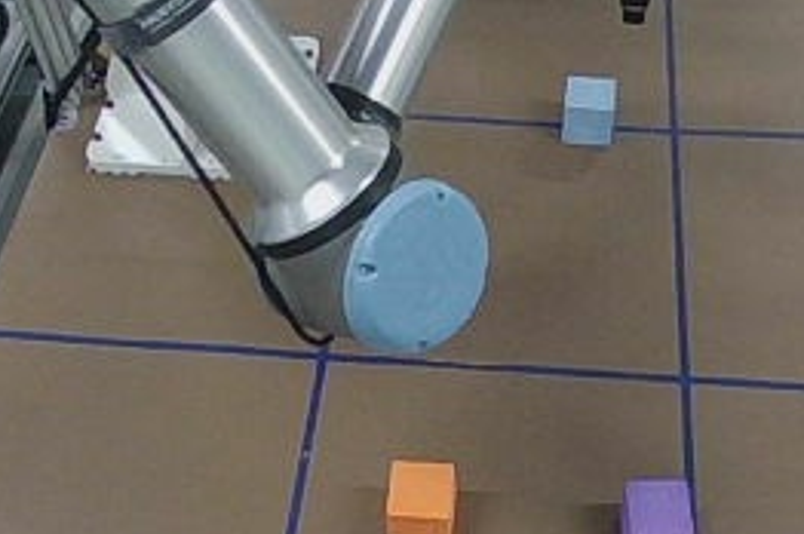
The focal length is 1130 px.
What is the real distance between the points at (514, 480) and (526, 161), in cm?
46.7
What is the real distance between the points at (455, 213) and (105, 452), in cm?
58.4
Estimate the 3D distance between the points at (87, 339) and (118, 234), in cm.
15.7
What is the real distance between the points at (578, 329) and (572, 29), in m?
0.533
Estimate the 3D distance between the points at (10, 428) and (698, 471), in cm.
72.0
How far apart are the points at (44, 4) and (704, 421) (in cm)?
91.4
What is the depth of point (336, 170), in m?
0.731
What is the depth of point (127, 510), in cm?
113.8
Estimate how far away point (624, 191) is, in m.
1.396
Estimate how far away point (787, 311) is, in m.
1.289
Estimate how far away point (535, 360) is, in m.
1.248
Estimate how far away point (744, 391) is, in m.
1.225
